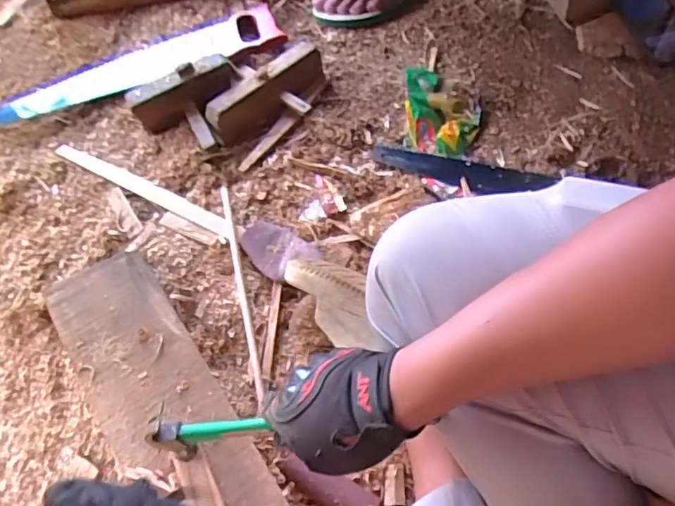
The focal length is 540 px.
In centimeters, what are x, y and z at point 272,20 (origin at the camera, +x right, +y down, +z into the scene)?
(-10.5, -37.6, 86.6)

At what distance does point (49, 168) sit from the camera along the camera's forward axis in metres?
0.741

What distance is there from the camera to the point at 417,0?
0.884 m

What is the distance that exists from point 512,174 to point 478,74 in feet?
0.603

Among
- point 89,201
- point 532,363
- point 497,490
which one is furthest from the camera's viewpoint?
point 89,201

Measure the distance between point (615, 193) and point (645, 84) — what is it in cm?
42.5

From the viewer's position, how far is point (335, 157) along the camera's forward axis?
75.1 centimetres

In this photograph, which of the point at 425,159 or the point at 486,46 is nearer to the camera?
the point at 425,159

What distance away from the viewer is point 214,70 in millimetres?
757

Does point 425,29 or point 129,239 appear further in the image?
point 425,29

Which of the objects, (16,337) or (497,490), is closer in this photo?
(497,490)

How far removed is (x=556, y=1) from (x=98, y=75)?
27.98 inches

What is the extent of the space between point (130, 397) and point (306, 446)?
0.822ft

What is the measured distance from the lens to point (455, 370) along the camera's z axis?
1.182 ft

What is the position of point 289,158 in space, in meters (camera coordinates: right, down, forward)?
(-0.067, -0.131, 0.743)

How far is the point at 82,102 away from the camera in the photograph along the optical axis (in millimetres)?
820

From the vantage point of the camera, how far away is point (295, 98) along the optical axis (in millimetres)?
758

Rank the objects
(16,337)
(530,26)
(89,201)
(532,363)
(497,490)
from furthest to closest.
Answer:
(530,26)
(89,201)
(16,337)
(497,490)
(532,363)

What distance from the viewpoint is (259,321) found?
644mm

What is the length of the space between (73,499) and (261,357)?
11.84 inches

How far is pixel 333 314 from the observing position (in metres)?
0.571

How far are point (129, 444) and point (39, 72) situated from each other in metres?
0.610

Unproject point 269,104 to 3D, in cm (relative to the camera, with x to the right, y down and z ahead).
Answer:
(-9.7, -21.2, 76.5)
